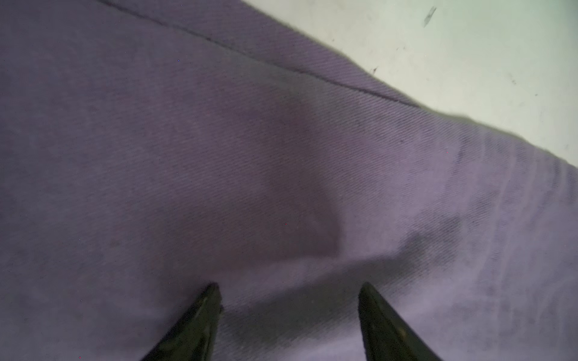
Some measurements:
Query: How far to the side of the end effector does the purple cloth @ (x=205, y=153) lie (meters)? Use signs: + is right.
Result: -0.033
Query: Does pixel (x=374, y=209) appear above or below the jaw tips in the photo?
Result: above
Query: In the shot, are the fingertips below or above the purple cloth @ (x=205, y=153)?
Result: below
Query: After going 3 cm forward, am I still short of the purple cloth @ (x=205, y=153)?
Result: no
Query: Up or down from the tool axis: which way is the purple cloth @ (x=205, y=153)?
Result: up
